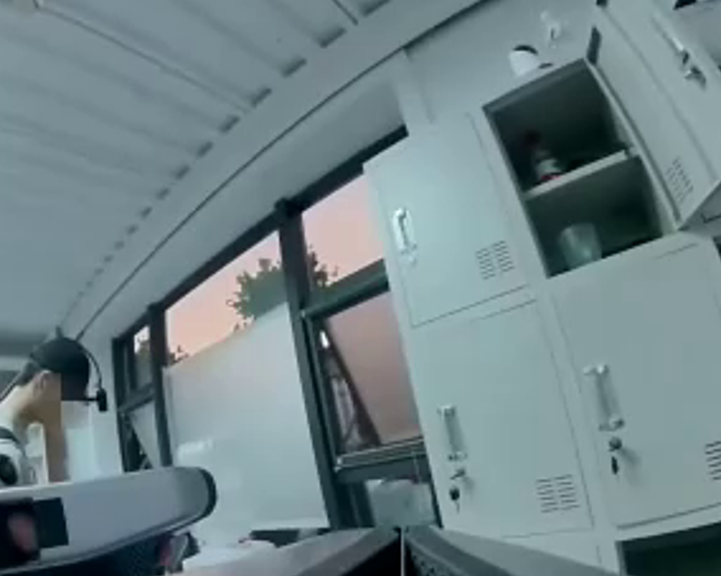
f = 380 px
Q: Is the distance from the camera to the spot at pixel x=410, y=478 greater than the distance to the spot at pixel x=503, y=468? Write 1 for yes and 0 for no.
A: 1
Q: Between the spot at pixel x=557, y=3 and the spot at pixel x=189, y=298, which is nearer the lens?
A: The spot at pixel x=557, y=3 is closest.
Q: How far away from the viewer does the spot at pixel x=437, y=386 sit? Round it.
A: Its depth is about 0.7 m.
Q: Measure the spot at pixel x=557, y=3 to the spot at pixel x=437, y=386, straight line. Round it.
A: They're about 1.5 m apart.
Q: Let me know the depth of the spot at pixel x=110, y=323. Round it.
A: The depth is 3.3 m.
Q: How far does the spot at pixel x=503, y=468 sit from the spot at pixel x=410, y=478? Round it.
A: It's about 1.0 m.
Q: Estimate the camera's range to the spot at pixel x=90, y=173. Round it.
A: The depth is 2.1 m.
